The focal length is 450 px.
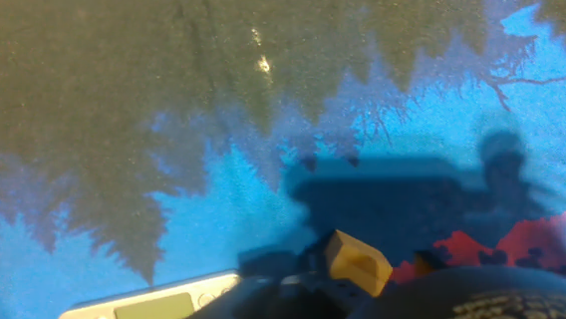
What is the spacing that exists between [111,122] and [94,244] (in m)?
0.071

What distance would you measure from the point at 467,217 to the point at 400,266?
0.162 feet

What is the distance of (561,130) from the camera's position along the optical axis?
262 millimetres

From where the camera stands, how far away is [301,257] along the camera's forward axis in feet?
0.869

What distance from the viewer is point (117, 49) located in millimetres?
250

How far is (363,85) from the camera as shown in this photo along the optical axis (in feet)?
0.838

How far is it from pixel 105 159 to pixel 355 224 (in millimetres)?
147

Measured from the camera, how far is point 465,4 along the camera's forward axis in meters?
0.253

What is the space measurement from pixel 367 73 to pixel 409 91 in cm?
2.6

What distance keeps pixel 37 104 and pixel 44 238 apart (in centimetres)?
7.6

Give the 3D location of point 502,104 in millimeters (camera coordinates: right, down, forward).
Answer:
(128, -32, 259)

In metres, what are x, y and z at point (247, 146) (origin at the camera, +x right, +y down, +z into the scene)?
(-0.020, -0.008, 0.257)

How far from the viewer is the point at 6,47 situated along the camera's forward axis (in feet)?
0.813

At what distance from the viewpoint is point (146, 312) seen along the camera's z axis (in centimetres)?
25.8

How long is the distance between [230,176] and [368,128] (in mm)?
84

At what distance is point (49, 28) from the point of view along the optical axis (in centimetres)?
24.7

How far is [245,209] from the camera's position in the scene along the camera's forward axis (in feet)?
0.857

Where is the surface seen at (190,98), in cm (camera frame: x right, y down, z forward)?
(-5.2, -3.4, 25.4)
